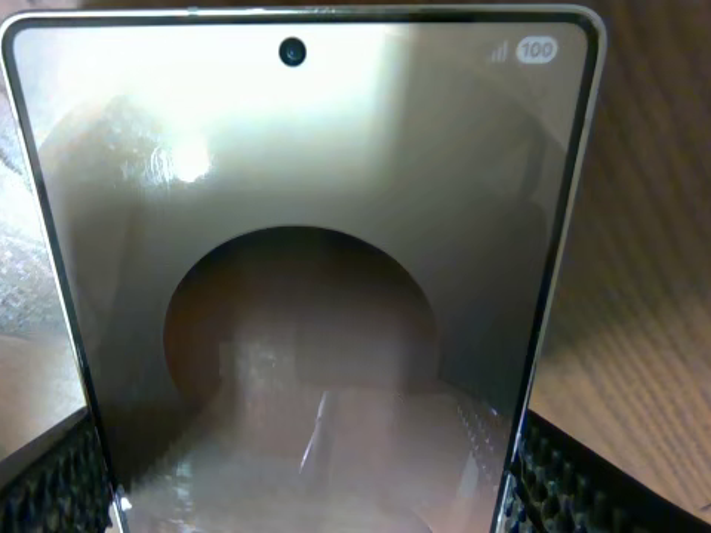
What distance separates pixel (x=625, y=350) from the camera? Report lengths in cm. Answer: 11.3 cm
dist pixel (x=689, y=101) to pixel (x=227, y=77)? Report lengths in cm. Answer: 8.0 cm
How far are pixel (x=625, y=350) and pixel (x=396, y=196) from each other? Report lengths in cm. Answer: 7.4 cm
What's the range from the camera to pixel (x=45, y=230)? Report lengths in cm. Answer: 7.3 cm
Taking 12 cm as the threshold, is pixel (x=689, y=101) beyond it from the camera? Yes or no? Answer: no
Can you tell how far pixel (x=517, y=459) is from the camera? Report lengths in cm. Answer: 9.3 cm
Judging from the image, how far is pixel (x=517, y=459) from pixel (x=45, y=230)? Report lengths in cm. Answer: 9.3 cm
